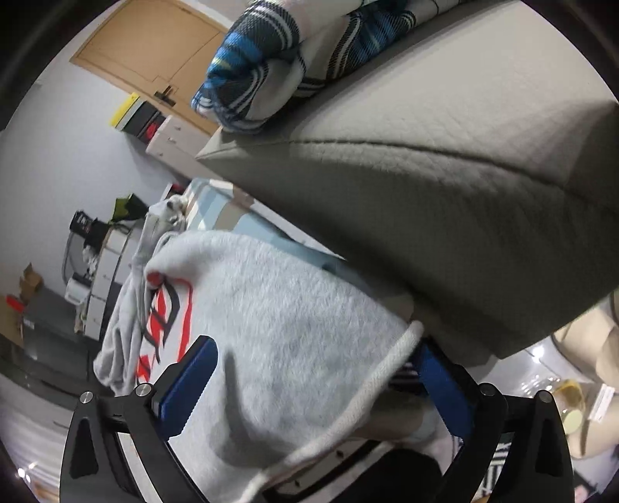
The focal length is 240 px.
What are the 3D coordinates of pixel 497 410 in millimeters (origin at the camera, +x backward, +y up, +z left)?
(-54, -50, -64)

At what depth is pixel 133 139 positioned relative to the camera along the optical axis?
1.221m

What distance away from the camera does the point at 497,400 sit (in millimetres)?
59

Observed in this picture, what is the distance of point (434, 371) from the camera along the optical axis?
0.302ft

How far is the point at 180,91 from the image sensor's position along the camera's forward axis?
1.242 metres

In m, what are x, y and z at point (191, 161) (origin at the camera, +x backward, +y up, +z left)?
(-1.236, 0.661, 0.775)

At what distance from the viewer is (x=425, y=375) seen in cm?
9.9

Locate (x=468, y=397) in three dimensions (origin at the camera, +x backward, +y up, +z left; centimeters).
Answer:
(-6.5, -4.8, -5.6)

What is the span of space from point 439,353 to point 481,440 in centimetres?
5.6

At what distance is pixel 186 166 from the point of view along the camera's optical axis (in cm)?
123.7

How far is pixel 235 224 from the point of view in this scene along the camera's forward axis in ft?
0.736

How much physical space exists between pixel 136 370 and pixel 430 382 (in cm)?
40.3

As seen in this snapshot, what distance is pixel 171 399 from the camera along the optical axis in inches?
2.79

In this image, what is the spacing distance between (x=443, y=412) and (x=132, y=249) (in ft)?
5.814

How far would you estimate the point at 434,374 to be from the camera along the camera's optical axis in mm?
92

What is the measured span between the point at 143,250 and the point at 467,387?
0.390m

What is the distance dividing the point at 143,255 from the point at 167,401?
30.8cm

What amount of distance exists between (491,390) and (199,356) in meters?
0.134
